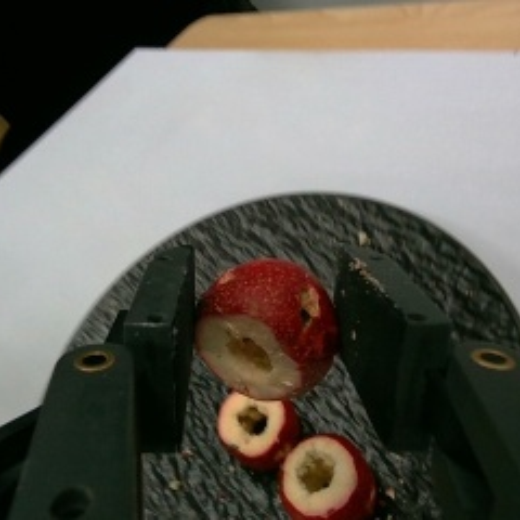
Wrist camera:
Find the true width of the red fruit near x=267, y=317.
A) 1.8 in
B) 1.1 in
B) 1.1 in

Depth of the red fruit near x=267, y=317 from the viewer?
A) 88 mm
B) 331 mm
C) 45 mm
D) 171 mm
A) 88 mm

